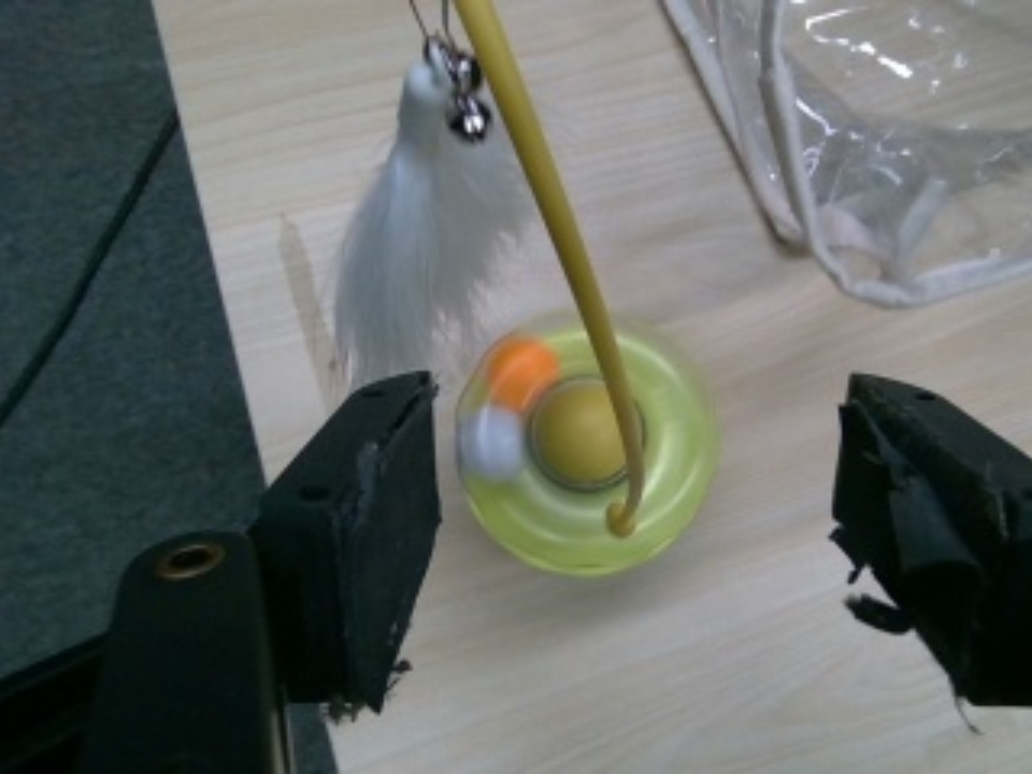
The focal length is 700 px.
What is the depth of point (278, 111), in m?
0.297
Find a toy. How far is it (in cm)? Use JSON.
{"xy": [582, 446], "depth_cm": 21.7}
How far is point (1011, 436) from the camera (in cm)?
30.0
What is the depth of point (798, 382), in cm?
29.5
